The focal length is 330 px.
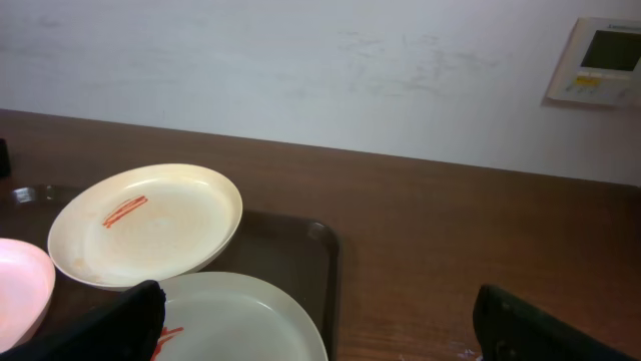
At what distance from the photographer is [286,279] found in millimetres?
325

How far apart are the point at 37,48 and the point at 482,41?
30.75 inches

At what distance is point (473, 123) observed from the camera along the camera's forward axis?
1.916 ft

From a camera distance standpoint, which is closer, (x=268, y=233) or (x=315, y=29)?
(x=268, y=233)

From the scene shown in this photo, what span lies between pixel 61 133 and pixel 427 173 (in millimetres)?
653

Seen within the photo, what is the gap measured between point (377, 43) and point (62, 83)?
1.951ft

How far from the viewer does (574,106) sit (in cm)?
55.4

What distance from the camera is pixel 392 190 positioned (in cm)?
50.7

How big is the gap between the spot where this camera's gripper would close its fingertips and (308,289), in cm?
23.4

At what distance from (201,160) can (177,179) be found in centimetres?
12.9

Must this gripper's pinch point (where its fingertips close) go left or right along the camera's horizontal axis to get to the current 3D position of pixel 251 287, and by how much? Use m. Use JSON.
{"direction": "left", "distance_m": 0.058}

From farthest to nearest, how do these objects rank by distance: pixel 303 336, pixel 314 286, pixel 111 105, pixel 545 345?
pixel 111 105
pixel 314 286
pixel 303 336
pixel 545 345

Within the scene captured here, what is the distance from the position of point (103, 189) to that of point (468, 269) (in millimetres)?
429

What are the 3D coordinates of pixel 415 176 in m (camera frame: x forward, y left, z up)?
(0.553, -0.166, 0.004)

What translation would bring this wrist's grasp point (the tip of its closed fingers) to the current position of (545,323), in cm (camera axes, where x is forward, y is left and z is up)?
(-2.7, -4.8, 0.4)

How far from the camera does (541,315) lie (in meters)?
0.071

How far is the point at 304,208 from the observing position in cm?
44.2

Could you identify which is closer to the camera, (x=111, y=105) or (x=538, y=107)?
(x=538, y=107)

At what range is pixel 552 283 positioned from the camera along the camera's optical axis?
35.8 centimetres

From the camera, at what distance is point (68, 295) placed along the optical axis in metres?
0.286

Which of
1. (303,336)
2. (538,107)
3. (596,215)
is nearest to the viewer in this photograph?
(303,336)

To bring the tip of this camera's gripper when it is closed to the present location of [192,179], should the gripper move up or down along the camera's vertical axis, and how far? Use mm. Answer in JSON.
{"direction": "up", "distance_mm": 34}

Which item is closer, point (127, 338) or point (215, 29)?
point (127, 338)

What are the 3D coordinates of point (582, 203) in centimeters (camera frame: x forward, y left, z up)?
(52.9, -43.6, -3.9)

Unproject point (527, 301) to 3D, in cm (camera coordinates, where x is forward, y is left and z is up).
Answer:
(33.1, -21.6, -12.6)

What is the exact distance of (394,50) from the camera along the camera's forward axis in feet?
1.766

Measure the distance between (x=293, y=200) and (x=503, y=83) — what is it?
40.7 cm
